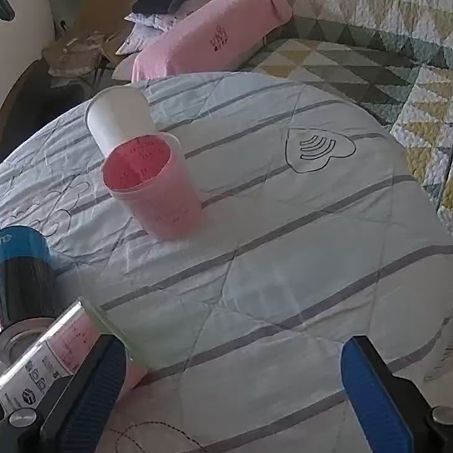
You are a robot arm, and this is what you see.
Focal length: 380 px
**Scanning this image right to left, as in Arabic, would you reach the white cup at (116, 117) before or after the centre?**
after

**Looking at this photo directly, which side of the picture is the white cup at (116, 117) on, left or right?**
left

